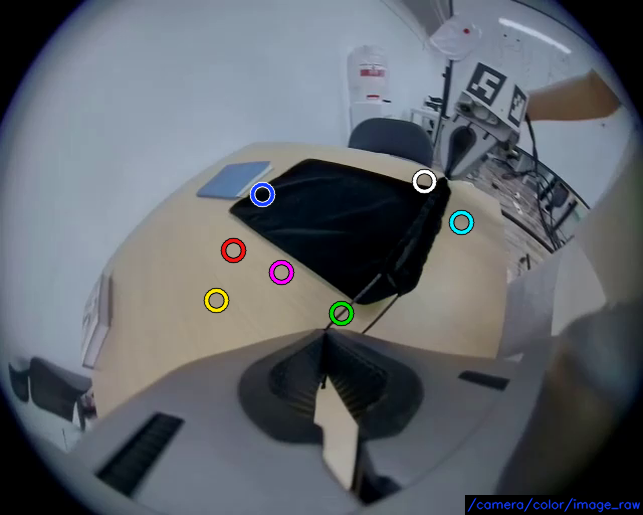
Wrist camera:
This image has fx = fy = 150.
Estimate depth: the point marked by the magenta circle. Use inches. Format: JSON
{"estimate_in": 7}

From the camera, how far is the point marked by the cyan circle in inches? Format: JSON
{"estimate_in": 7}

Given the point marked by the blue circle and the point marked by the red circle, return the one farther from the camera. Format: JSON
{"estimate": "point marked by the blue circle"}

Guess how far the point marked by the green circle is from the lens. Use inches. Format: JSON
{"estimate_in": 6}

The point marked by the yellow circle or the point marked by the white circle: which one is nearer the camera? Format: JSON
{"estimate": "point marked by the yellow circle"}

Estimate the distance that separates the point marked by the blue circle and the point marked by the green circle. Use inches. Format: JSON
{"estimate_in": 11}

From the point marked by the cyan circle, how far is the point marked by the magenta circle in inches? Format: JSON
{"estimate_in": 11}

